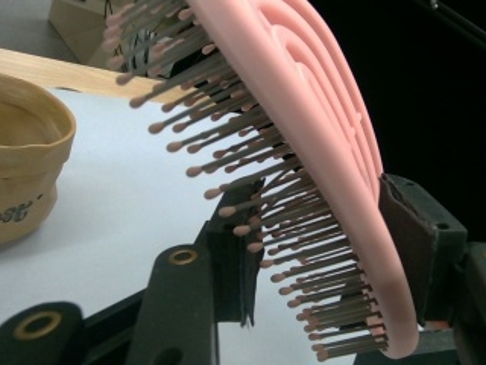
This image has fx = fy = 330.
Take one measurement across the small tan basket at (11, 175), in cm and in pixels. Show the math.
Real size ≈ 9.1 cm
Opposite edges: (20, 79), (20, 238)
Apparent size = 238 - 79 = 159 px
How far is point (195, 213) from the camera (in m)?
0.310
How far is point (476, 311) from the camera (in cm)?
6.6
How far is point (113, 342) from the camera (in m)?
0.060
